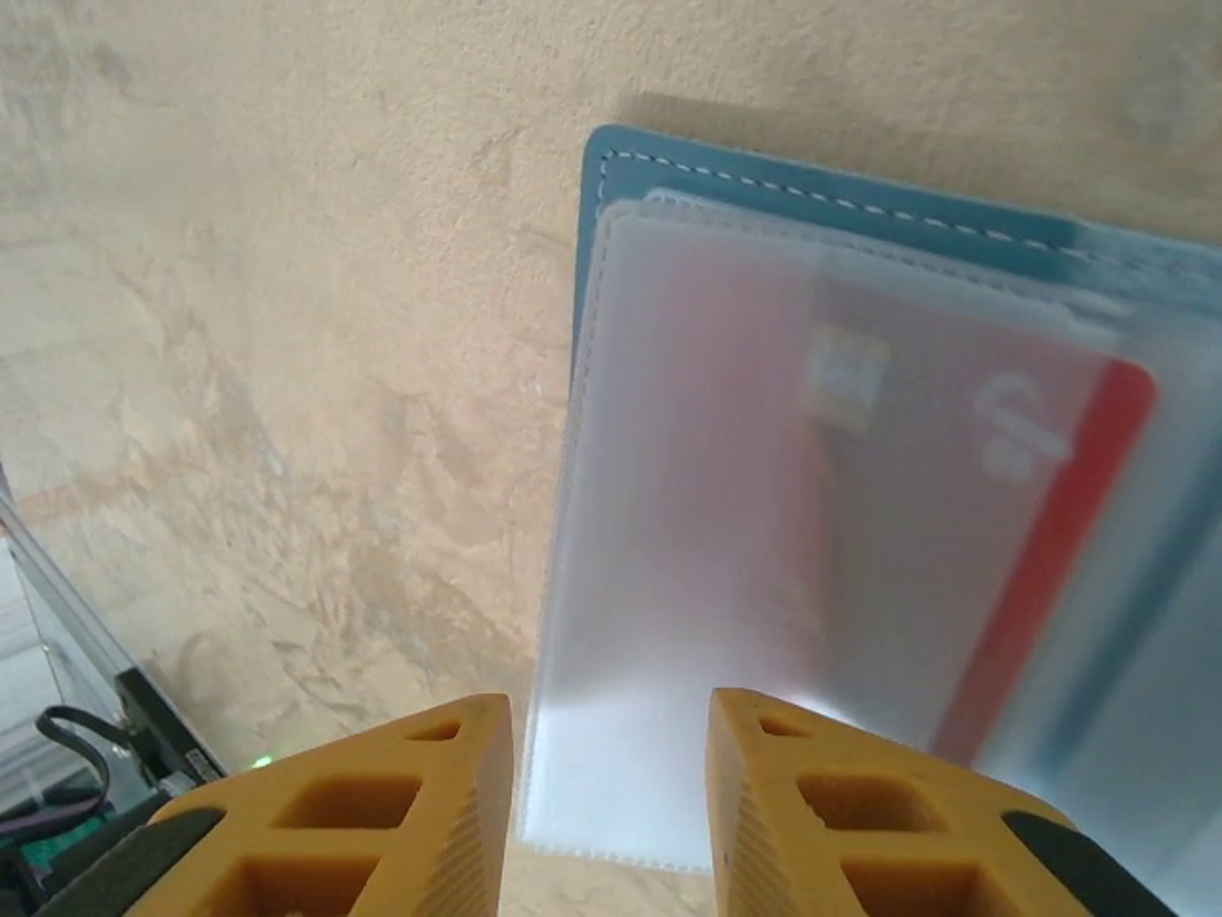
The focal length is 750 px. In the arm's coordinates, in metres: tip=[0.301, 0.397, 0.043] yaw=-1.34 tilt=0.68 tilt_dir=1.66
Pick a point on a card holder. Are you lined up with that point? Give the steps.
Card holder: pixel (764, 213)
Spot straight below the gripper: (686, 660)
Offset right in the picture ≈ 0.004 m
Offset up in the picture ≈ 0.061 m
Picture right, in the arm's axes = (cos(yaw), sin(yaw)) = (cos(-1.34), sin(-1.34)) = (0.229, -0.973)
Picture up, in the arm's axes = (-sin(yaw), cos(yaw)) = (0.973, 0.229)
Move = offset right × picture right + offset up × picture up = 0.004 × (0.229, -0.973) + 0.061 × (0.973, 0.229) = (0.060, 0.010) m
Goal = tip + move = (0.301, 0.397) + (0.060, 0.010) = (0.361, 0.407) m
Length of the move = √(0.060² + 0.010²) = 0.061 m
Lined up (within 0.02 m)? 0.061 ≥ 0.02, so no
